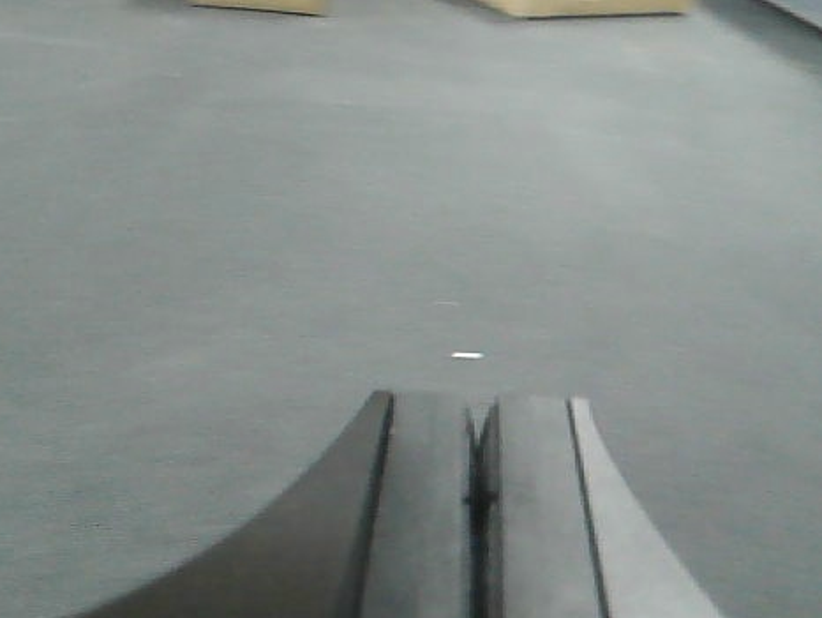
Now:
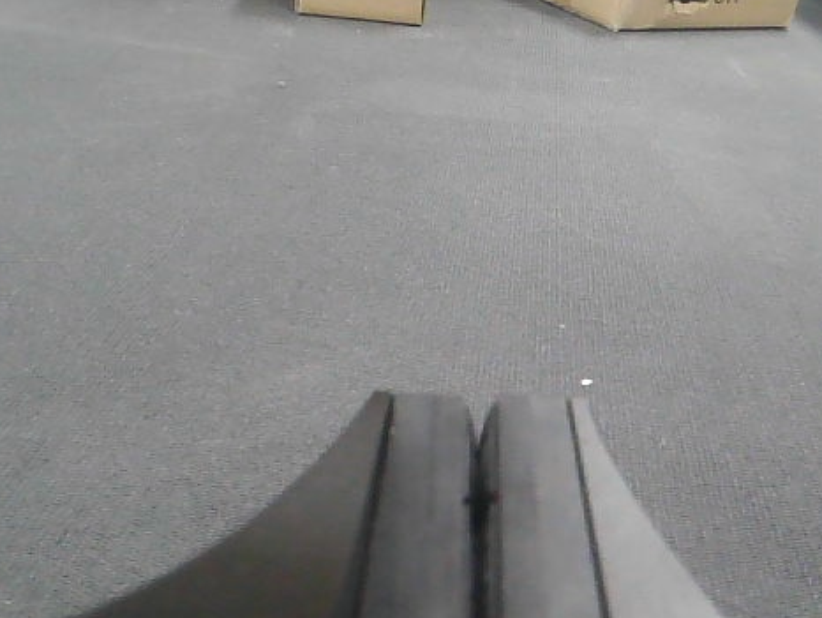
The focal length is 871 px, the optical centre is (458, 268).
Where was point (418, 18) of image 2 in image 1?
[318, 8]
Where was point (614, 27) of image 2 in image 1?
[515, 14]
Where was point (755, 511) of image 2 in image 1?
[631, 470]
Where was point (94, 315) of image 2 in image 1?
out of view
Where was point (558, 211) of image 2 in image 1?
[453, 193]
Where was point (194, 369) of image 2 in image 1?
[69, 361]
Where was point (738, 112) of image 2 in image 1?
[634, 95]
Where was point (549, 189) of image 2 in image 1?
[445, 173]
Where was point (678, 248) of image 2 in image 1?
[569, 225]
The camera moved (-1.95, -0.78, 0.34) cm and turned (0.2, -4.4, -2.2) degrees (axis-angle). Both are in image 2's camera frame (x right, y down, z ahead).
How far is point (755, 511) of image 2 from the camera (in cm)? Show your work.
In image 1: (631, 470)
Lens distortion: small
With the camera's turn undone = (631, 470) rotated by (-0.2, 4.4, 2.2) degrees = (694, 485)
Shift in x = 694 - 755 = -61 px
Pixels from centre = 694 - 458 = 236 px
Depth = (focal length * move right - pixels from centre * move ahead) / shift = (871 * (-1.95) - 236 * 0.34) / (-61) = (-1698.45 - 80.24) / (-61) = -1778.69 / (-61) = 29.2 cm
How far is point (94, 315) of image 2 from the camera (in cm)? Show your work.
In image 1: out of view, so can't triangulate
Depth ~ 35.0 cm
